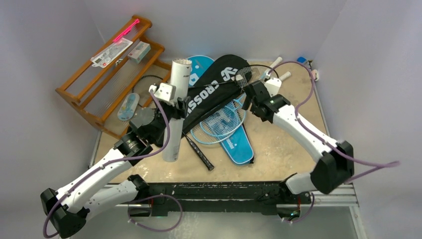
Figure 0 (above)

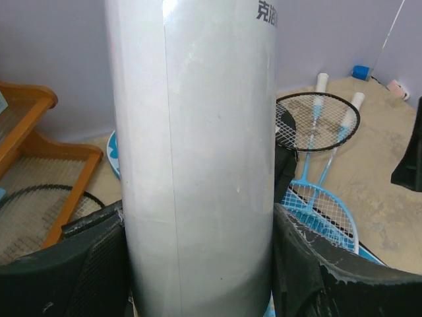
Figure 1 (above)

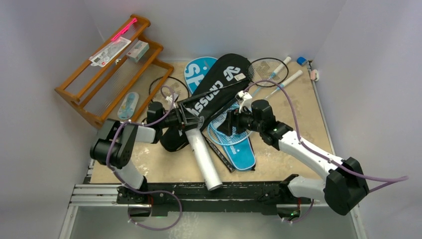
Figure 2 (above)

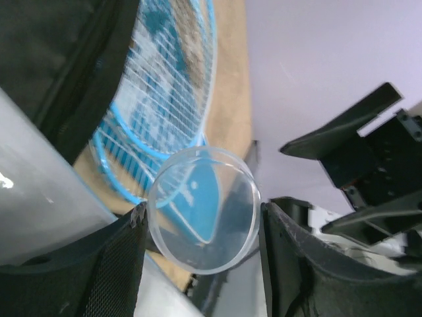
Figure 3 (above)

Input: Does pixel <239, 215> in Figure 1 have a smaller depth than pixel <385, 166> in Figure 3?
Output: yep
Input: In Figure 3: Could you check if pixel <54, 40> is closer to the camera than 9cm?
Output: nope
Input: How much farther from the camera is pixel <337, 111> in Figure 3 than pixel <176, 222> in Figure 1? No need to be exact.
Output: 63cm
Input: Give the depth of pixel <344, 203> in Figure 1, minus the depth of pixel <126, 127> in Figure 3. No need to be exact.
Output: 31cm
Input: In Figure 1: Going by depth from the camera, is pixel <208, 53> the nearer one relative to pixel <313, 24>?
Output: yep
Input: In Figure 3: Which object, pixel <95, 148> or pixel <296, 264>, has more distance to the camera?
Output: pixel <95, 148>
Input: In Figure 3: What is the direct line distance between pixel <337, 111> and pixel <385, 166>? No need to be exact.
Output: 51cm
